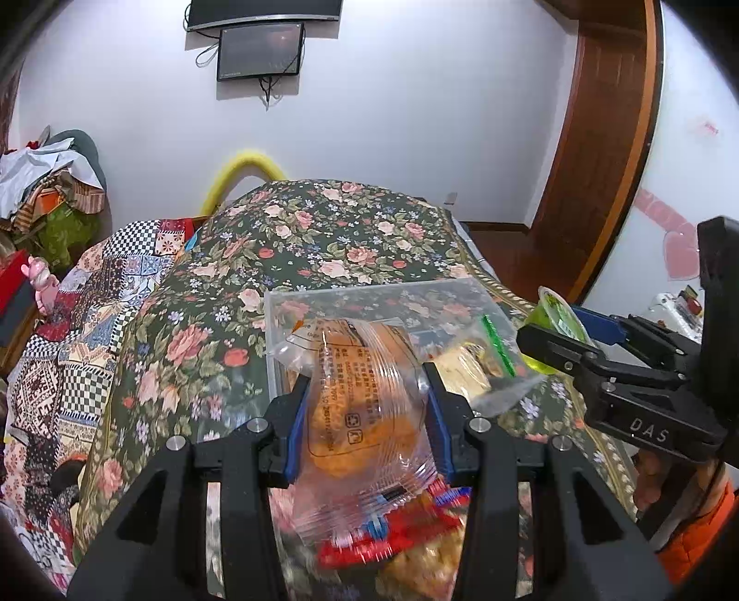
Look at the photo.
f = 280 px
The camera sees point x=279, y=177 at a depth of 135 cm.
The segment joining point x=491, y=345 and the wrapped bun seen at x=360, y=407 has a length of 25 cm.
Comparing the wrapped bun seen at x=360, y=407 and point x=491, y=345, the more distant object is point x=491, y=345.
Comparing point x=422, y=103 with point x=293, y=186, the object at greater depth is point x=422, y=103.
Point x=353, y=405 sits 9 cm from the camera.
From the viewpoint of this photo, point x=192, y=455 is 6 cm away.
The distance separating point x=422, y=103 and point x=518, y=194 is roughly 112 cm.
